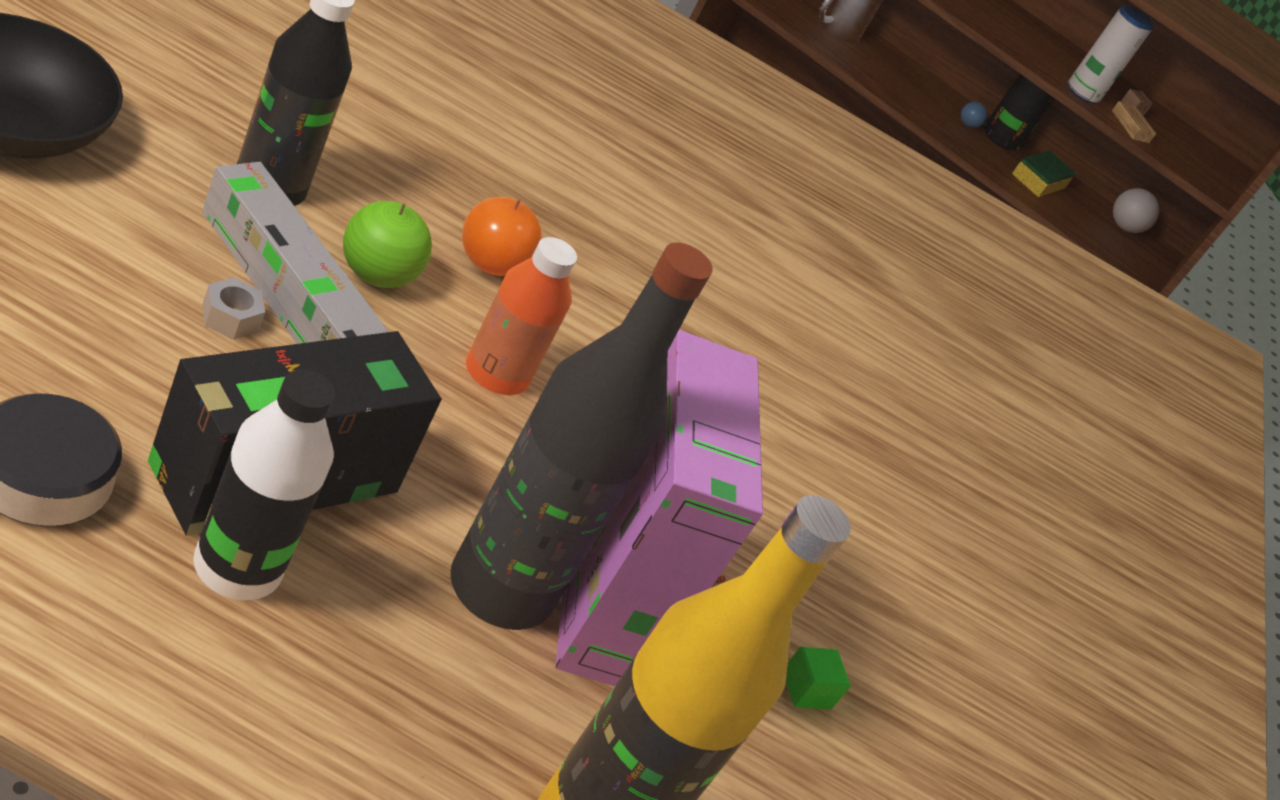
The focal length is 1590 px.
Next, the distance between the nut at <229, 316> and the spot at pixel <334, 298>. approx 2.9 in
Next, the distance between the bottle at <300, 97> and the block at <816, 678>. approx 22.5 in
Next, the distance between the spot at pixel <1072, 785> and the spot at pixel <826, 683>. approx 8.8 in
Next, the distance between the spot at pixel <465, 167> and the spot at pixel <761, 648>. approx 28.0 in
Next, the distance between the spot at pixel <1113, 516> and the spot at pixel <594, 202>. approx 21.7 in
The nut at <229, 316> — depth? Its depth is about 44.4 in.
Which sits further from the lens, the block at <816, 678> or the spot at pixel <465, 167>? The spot at pixel <465, 167> is the farther one.
